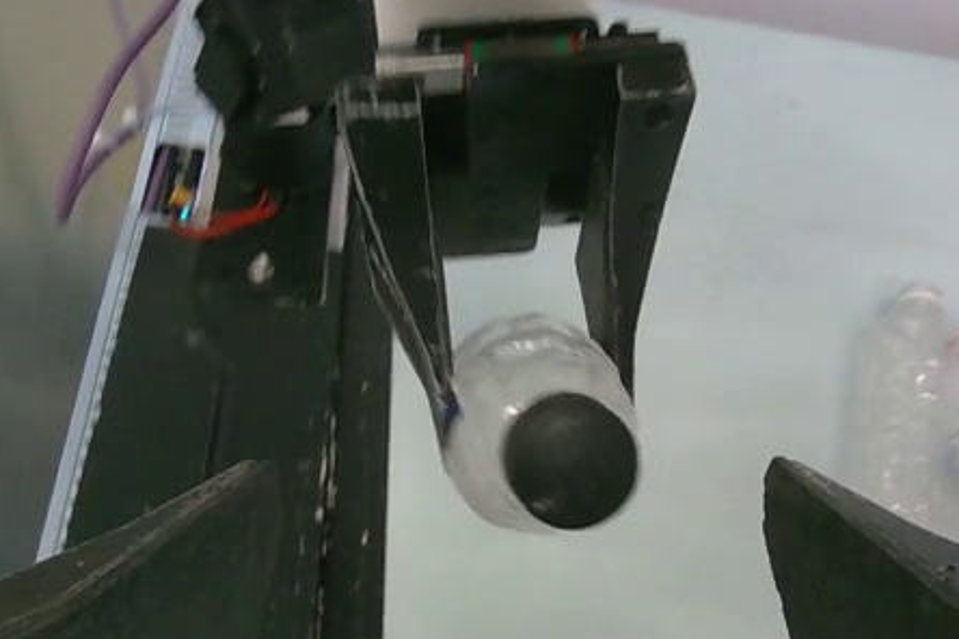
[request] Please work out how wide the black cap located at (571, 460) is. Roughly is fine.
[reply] roughly 3 centimetres
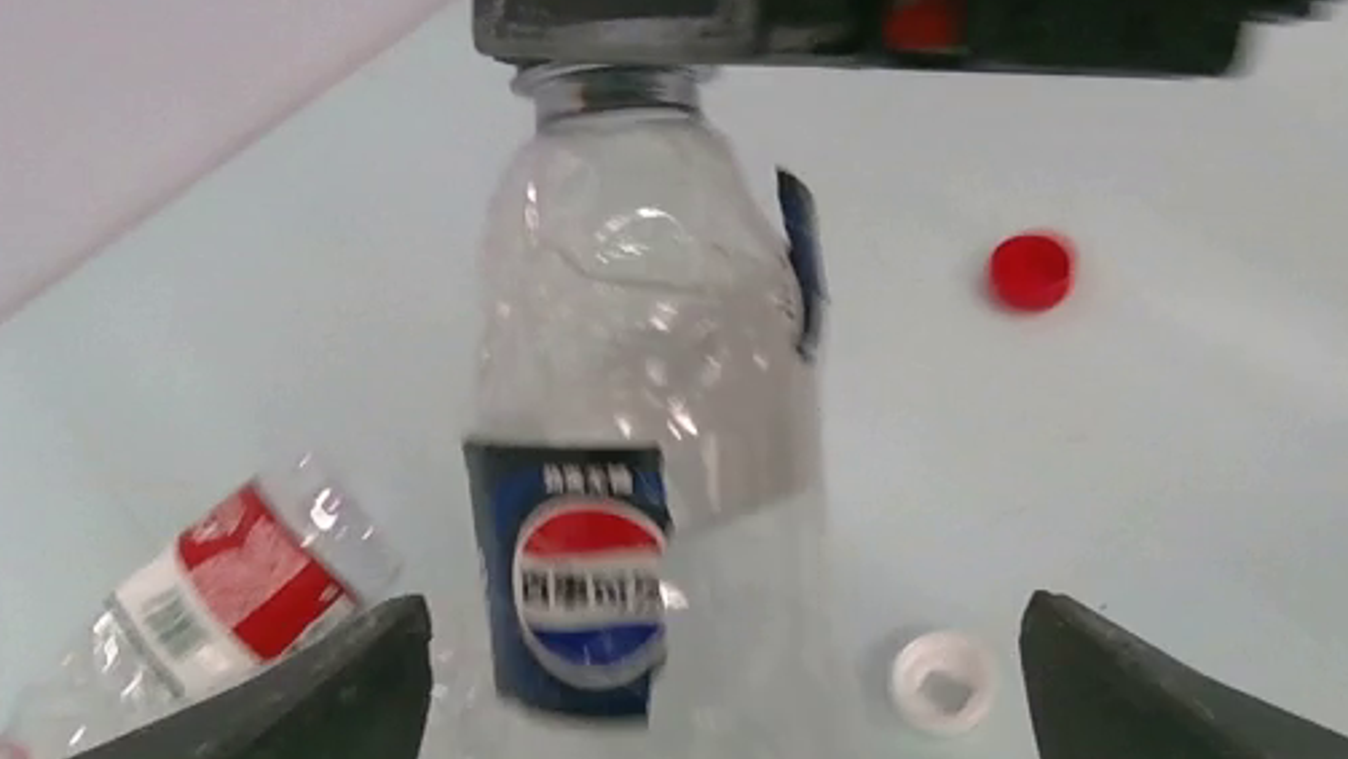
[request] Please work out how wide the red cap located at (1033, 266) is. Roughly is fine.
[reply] roughly 3 centimetres
